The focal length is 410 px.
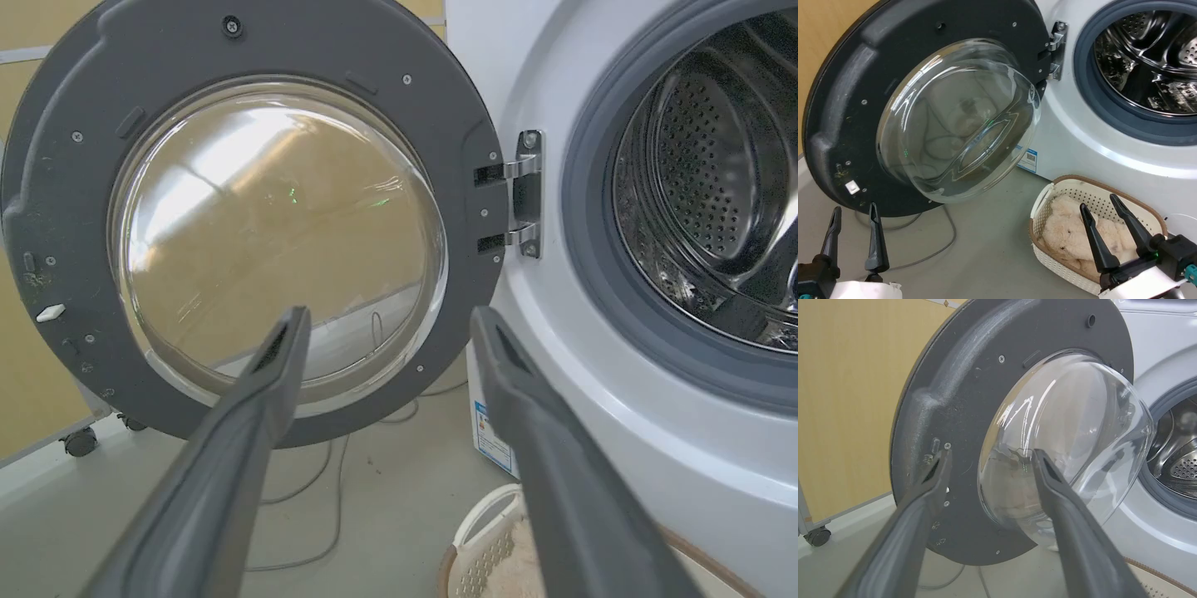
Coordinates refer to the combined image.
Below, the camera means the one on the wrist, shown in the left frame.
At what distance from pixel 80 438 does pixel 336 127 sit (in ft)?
3.12

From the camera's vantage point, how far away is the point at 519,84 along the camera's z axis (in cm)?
40.9

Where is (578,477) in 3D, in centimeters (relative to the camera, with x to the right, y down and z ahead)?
(2.9, 2.9, 6.6)

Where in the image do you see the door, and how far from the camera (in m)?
(62, 150), 0.295 m

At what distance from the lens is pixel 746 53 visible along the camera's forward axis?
1.789ft

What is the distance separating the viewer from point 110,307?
0.35 m

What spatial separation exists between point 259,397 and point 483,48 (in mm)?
453

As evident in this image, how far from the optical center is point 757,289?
64.1cm

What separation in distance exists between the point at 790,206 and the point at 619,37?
0.44 meters

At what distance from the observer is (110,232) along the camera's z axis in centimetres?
33.1

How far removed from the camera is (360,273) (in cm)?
37.9

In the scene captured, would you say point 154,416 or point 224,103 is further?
point 154,416

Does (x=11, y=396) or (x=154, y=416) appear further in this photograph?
(x=11, y=396)

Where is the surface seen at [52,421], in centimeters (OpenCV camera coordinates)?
(-72.5, 25.6, 80.8)

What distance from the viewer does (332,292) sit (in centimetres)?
37.5

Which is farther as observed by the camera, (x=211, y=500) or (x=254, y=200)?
(x=254, y=200)

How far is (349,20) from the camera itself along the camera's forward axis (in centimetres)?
31.8

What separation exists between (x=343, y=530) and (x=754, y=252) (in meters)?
0.78
